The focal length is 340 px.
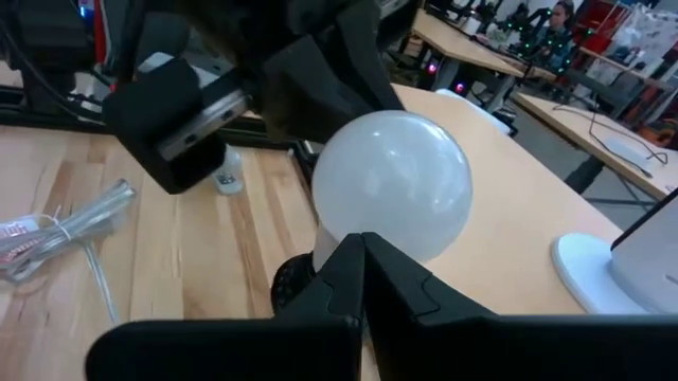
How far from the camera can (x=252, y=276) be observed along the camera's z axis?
0.395 metres

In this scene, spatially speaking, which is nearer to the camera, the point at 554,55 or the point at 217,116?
the point at 217,116

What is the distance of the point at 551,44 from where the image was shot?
2.974m

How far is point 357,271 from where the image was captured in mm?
78

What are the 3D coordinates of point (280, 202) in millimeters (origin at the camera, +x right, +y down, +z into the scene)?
(-85, 23, 511)

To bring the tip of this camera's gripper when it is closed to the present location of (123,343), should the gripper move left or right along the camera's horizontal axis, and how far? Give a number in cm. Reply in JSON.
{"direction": "left", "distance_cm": 3.2}

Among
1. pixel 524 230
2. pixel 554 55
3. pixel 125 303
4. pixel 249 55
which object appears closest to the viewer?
pixel 249 55

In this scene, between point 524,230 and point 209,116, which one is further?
point 524,230

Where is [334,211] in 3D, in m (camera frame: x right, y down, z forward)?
(-0.001, 0.009, 0.130)

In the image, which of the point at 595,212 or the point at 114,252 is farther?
the point at 595,212

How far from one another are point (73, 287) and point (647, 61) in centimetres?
559.9

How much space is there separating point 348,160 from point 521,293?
1.701 ft

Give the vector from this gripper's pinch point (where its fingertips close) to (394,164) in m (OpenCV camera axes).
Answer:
(0.010, -0.027, 0.016)

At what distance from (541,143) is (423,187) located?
4098mm

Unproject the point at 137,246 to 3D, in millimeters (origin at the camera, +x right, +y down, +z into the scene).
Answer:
(-221, 65, 376)

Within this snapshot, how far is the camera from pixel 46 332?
0.937ft

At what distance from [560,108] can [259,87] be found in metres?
1.771

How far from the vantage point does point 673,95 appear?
12.613ft

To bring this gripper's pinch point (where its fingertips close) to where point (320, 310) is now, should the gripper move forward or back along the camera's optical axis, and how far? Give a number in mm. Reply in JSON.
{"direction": "back", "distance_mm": 48}

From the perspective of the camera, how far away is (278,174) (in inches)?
22.12

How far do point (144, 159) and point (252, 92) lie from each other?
5.4 cm

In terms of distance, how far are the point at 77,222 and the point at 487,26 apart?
11.013 ft

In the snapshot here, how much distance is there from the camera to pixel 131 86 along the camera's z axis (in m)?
0.129

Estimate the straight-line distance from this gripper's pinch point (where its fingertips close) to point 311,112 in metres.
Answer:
0.077

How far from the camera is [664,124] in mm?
4013

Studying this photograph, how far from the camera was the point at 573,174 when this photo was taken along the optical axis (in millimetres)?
1529

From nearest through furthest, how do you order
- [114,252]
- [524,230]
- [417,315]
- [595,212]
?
[417,315], [114,252], [524,230], [595,212]
